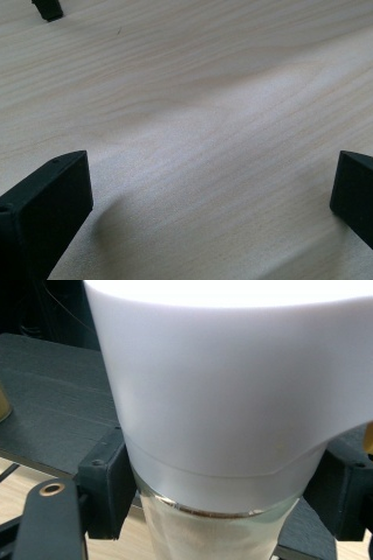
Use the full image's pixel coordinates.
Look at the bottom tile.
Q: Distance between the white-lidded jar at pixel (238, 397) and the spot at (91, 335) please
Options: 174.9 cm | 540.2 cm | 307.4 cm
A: 174.9 cm
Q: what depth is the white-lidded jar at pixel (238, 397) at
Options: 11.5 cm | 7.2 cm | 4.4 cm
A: 4.4 cm
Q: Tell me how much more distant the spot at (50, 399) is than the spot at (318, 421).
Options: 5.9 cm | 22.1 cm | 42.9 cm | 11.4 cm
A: 22.1 cm
